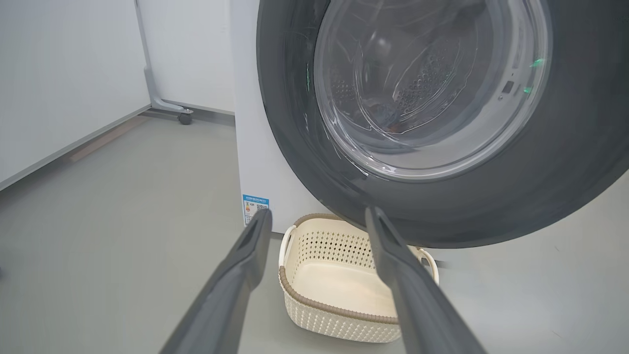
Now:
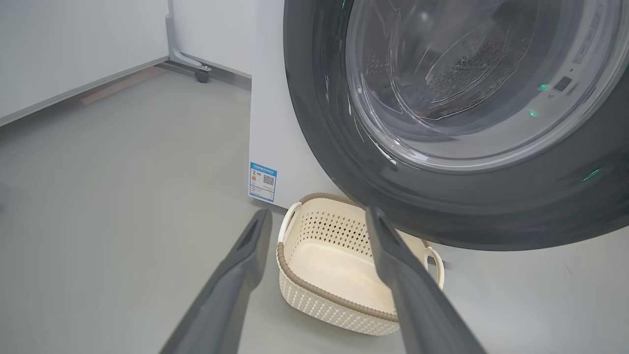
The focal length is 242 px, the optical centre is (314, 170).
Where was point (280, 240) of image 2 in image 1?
[281, 263]
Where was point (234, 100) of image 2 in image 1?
[218, 137]
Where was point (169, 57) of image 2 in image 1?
[151, 105]
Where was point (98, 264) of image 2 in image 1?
[106, 315]
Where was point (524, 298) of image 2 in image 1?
[519, 283]
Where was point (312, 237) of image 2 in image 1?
[311, 257]
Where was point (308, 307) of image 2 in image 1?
[316, 324]
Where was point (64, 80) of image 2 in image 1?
[52, 141]
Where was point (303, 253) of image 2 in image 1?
[305, 273]
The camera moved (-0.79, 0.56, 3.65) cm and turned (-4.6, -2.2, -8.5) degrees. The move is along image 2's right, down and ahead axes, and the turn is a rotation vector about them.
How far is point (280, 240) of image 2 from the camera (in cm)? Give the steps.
Match in image 1: (281, 263)
Lens distortion: small
Corrected for the turn = (281, 263) rotated by (4.6, 2.2, 8.5) degrees = (280, 236)
Shift in y = 236 − 240 = -4 px, too small to triangulate
Depth by eye ≈ 37.0 cm
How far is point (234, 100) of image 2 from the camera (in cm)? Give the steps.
Match in image 1: (218, 137)
Lens distortion: small
Corrected for the turn = (218, 137) rotated by (4.6, 2.2, 8.5) degrees = (234, 104)
Shift in y = 104 − 100 = 4 px, too small to triangulate
Depth by eye ≈ 90.7 cm
